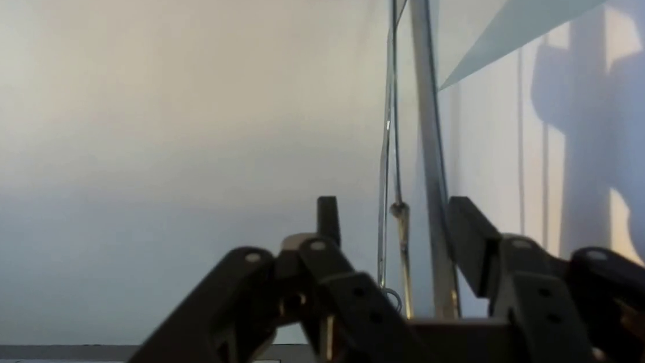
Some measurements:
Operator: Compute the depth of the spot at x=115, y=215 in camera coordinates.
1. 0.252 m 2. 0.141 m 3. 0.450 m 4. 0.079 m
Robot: 3
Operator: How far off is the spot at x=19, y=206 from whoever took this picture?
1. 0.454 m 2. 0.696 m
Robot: 1
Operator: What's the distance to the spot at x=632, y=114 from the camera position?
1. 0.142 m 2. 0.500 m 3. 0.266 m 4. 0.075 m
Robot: 1
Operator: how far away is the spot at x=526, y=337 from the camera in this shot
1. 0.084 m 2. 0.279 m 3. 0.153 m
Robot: 1
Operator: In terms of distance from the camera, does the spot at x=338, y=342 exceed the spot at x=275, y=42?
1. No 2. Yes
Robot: 1
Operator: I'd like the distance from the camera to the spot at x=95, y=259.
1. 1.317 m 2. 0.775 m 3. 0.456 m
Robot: 3
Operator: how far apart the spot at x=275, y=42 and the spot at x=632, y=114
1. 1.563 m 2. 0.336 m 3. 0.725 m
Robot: 2
